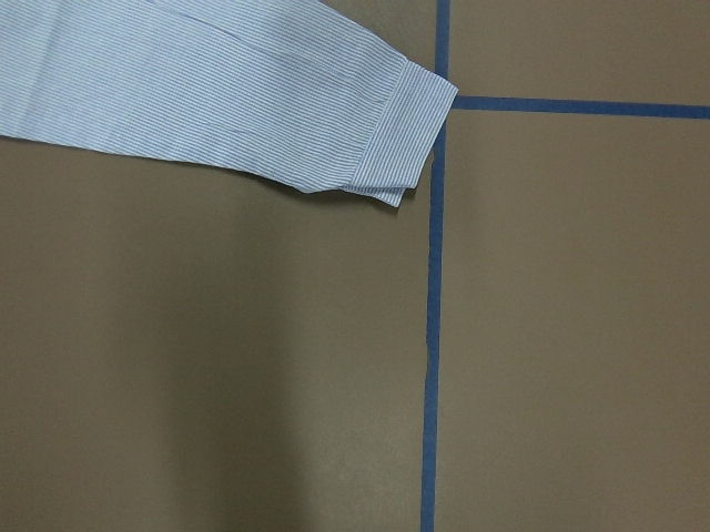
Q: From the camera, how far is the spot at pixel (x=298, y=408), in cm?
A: 37.3cm
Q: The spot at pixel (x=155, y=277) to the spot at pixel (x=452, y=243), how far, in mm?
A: 218mm
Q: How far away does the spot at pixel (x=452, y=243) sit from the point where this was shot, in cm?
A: 38.0cm
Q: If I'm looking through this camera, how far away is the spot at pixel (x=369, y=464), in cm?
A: 37.4cm
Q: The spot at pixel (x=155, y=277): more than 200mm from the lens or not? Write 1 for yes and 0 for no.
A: 1
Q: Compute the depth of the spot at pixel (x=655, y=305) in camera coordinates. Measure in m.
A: 0.383m
